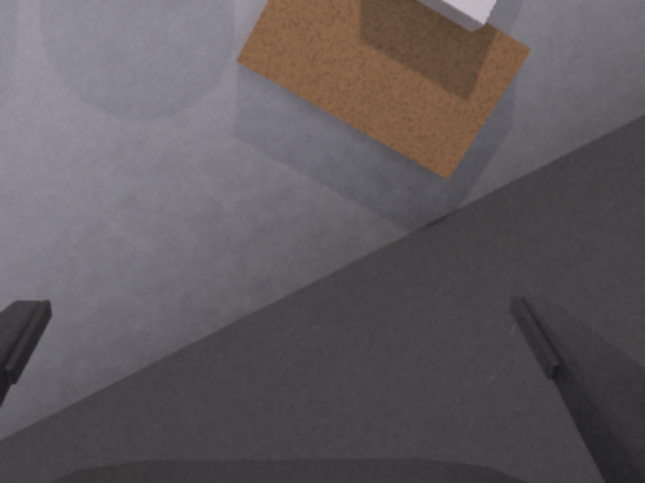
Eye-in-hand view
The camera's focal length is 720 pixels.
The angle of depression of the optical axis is 70°.
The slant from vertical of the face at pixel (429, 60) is 90°.
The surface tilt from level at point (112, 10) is 0°.
